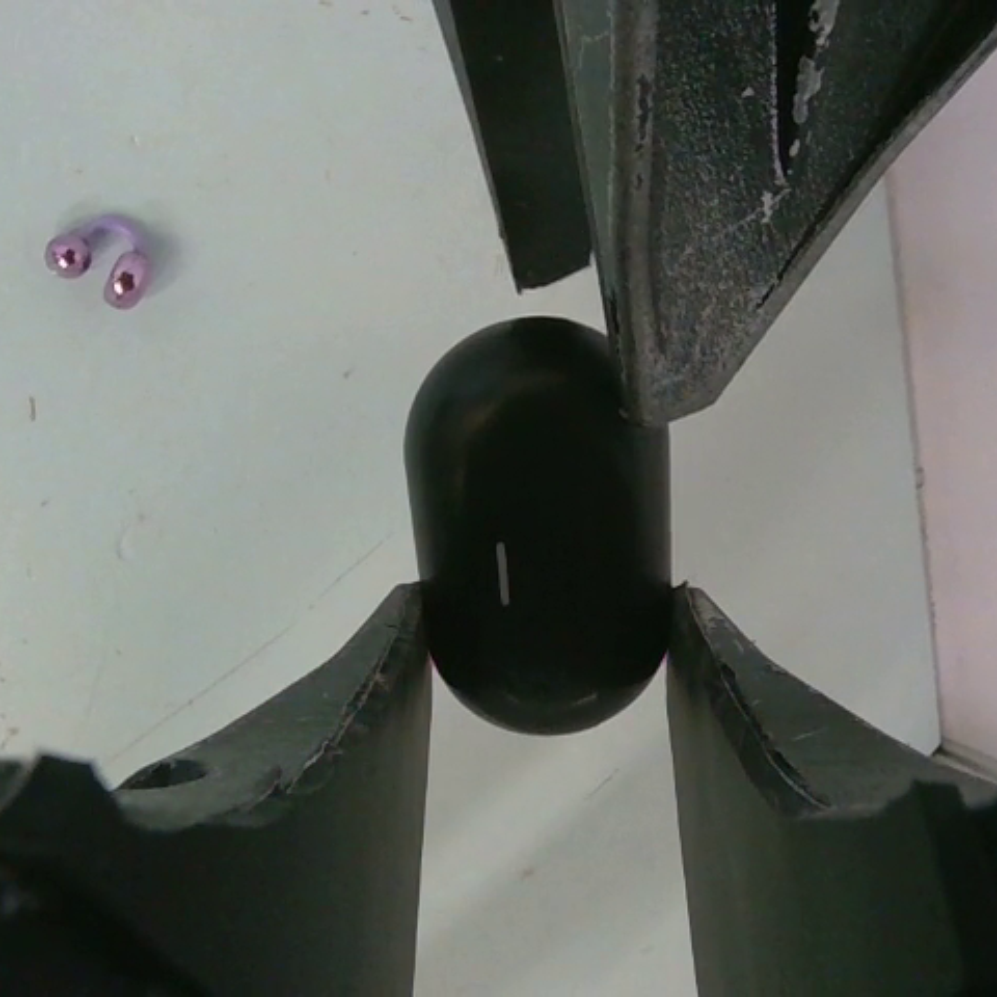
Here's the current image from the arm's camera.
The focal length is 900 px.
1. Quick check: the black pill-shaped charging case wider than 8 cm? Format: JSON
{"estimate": false}
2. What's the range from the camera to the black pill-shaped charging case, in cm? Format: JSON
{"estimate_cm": 12.4}
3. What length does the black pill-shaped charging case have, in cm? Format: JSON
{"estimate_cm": 6.2}
